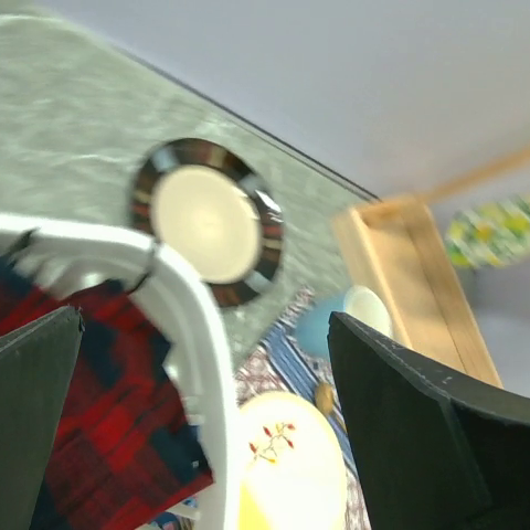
Nudging the white basket at (73,256) so it sits further from the image's vertical centre line means moving it which way, right or left?
left

Turn this picture through a full turn: is the white basket at (73,256) then on the left or right of it?
left

